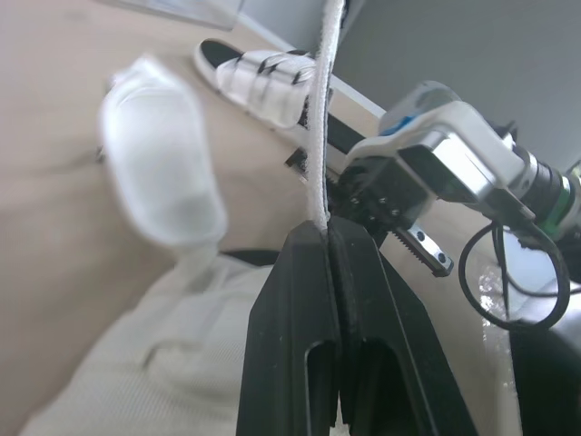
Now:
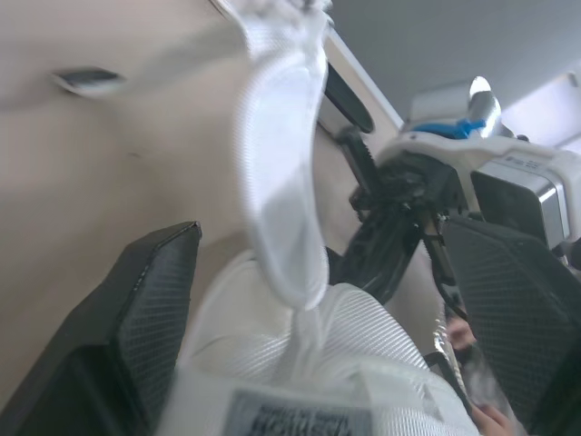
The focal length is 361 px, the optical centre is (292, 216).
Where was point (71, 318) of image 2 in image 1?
on the gripper
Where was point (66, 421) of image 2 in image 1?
on the gripper
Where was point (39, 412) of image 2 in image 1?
on the gripper
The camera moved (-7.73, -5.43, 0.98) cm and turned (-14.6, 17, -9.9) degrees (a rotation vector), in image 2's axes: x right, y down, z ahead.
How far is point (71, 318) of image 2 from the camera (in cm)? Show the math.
Match in image 1: it moves with the camera, so can't triangulate
Depth ≈ 6.1 cm
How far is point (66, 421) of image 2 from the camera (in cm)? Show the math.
Match in image 1: it moves with the camera, so can't triangulate
Depth ≈ 5.2 cm
